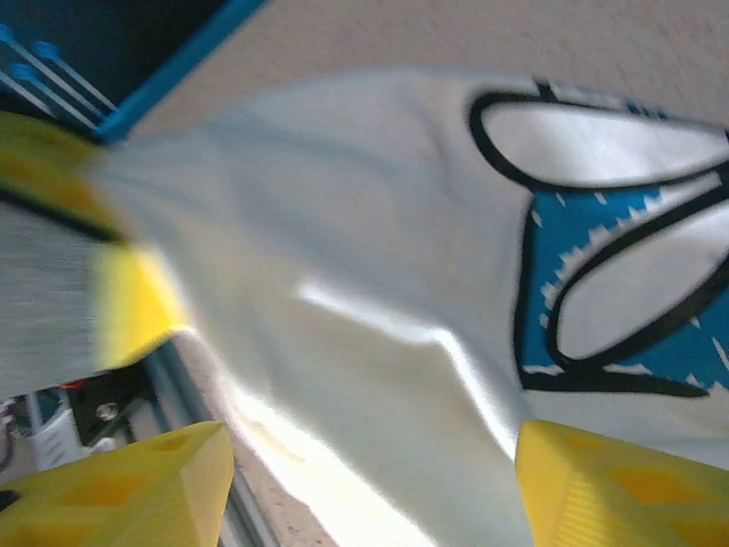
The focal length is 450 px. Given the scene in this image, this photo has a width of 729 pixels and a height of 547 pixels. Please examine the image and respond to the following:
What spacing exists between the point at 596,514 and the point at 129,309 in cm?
9.7

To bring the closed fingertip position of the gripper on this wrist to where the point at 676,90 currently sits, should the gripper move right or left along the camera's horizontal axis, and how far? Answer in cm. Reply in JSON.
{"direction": "right", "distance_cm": 19.9}

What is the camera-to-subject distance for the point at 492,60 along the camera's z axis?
0.356 m

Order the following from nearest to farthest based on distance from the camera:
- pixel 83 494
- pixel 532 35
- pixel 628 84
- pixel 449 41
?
pixel 83 494 → pixel 628 84 → pixel 532 35 → pixel 449 41

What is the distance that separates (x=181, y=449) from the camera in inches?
3.03

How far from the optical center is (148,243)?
102 mm

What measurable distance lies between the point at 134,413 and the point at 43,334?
296mm

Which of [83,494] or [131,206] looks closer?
[83,494]

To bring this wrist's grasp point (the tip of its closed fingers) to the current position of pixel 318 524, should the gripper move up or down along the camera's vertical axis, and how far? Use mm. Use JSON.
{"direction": "down", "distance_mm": 110}

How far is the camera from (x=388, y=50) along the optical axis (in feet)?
1.345

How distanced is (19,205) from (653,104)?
0.341 m

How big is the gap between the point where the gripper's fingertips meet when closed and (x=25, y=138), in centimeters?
10.3

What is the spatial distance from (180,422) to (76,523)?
298 millimetres

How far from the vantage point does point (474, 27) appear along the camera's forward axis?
1.247ft

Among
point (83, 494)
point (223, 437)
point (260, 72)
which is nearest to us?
point (83, 494)

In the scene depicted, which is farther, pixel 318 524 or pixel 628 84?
pixel 628 84

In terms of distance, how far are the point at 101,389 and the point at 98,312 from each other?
316 millimetres

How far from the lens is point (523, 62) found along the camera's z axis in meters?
0.344

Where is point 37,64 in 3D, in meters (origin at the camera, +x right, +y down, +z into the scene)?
(-0.380, -0.247, 0.510)

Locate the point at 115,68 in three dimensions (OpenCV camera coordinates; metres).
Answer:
(-0.317, -0.264, 0.558)

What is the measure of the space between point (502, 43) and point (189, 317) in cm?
35.3

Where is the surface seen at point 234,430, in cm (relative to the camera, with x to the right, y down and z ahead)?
(-9.2, 10.6, 30.9)

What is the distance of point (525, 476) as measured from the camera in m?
0.089

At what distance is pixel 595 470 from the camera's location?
0.068 m

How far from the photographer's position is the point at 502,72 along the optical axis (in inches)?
13.72

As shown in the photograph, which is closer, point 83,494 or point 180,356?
point 83,494

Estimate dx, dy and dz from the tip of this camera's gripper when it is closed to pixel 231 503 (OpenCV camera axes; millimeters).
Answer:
(-89, 111, 194)
